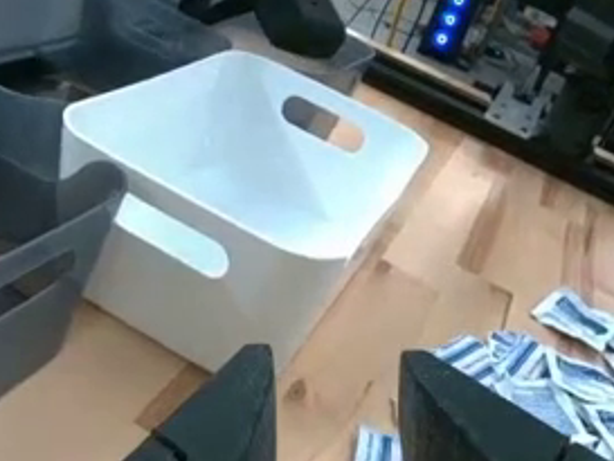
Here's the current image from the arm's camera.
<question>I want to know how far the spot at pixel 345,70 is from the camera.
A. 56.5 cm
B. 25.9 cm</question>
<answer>A.</answer>
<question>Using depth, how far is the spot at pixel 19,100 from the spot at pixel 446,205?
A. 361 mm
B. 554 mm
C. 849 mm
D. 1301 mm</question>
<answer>A.</answer>
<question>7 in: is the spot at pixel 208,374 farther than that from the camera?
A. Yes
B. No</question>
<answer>A.</answer>
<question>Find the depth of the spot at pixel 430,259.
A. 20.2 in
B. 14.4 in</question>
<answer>A.</answer>
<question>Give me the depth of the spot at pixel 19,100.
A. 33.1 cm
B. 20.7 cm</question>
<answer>A.</answer>
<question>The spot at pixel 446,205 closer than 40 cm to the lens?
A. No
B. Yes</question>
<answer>A.</answer>
